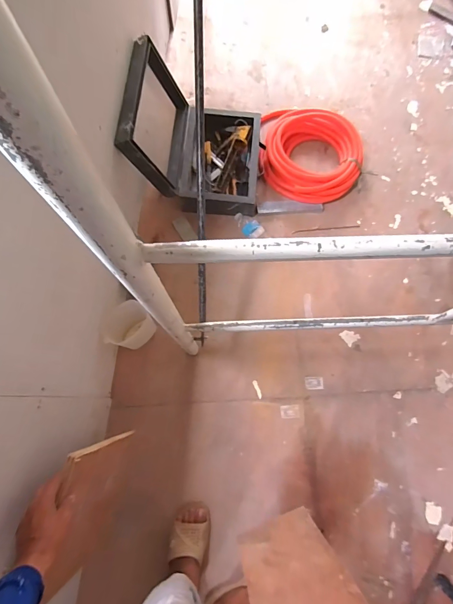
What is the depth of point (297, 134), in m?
1.25
